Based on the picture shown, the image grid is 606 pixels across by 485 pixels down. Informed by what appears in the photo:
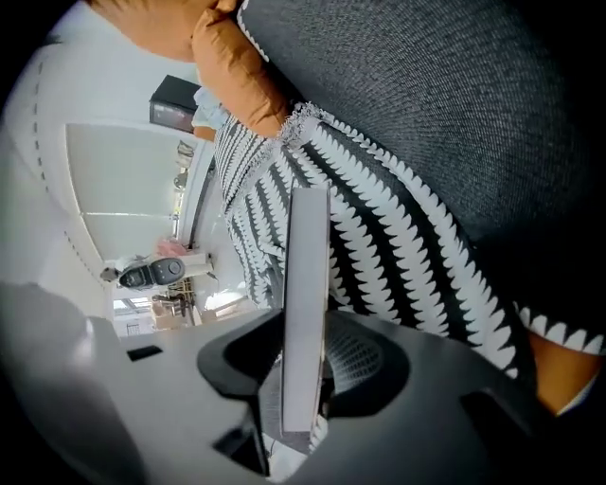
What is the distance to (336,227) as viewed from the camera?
22.5 centimetres

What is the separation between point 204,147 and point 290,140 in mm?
2159

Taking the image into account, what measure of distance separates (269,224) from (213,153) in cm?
221.6

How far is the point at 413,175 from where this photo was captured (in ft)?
0.505

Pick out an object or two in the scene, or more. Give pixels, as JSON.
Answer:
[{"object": "book", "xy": [308, 265]}]

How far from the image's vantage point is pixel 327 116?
23.9 centimetres

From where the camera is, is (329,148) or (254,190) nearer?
(329,148)

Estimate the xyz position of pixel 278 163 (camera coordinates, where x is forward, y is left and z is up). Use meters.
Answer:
(0.298, 0.053, 0.176)

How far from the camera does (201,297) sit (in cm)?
262.1

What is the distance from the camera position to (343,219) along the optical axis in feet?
0.718

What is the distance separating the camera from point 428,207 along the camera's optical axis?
0.475ft

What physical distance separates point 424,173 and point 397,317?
19.5 centimetres

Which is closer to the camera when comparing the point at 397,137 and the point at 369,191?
the point at 397,137

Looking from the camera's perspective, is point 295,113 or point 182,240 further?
point 182,240

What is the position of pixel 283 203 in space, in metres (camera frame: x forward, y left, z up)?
(0.296, 0.039, 0.080)

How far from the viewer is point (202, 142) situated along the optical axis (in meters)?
1.486

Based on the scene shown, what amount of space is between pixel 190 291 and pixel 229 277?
266.2cm

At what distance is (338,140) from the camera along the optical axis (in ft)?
0.710
